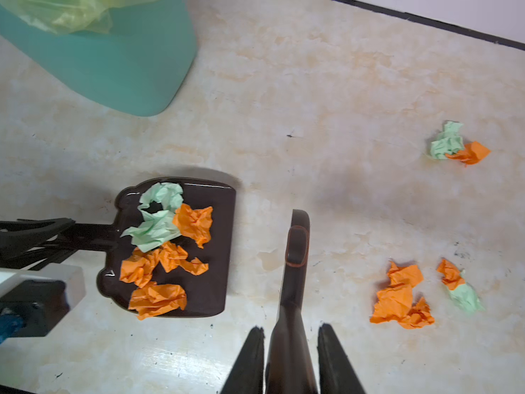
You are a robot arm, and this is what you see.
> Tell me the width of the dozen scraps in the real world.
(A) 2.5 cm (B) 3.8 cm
B
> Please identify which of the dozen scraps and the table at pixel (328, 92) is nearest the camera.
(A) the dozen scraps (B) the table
A
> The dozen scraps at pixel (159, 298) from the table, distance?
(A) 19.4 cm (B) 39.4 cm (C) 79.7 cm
B
